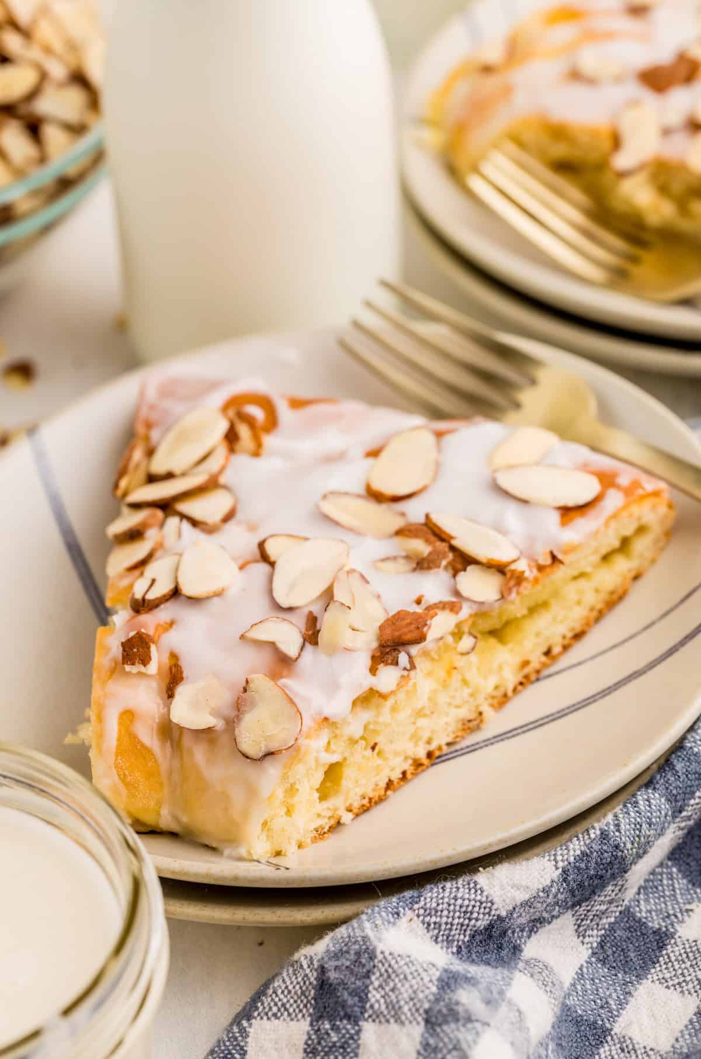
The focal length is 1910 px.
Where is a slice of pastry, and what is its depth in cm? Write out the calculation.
Location: (333, 599)
Opposite edges: (91, 717), (629, 467)
Apparent size = sqrt((629 - 91)^2 + (717 - 467)^2) = 593 px
Actual size: about 11.0 cm
Depth = focal length * actual size / apparent size = 1910 * 11.0 / 593 = 35.4 cm
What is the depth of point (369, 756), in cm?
34.2
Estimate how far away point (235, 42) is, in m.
0.412
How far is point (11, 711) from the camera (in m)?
0.356
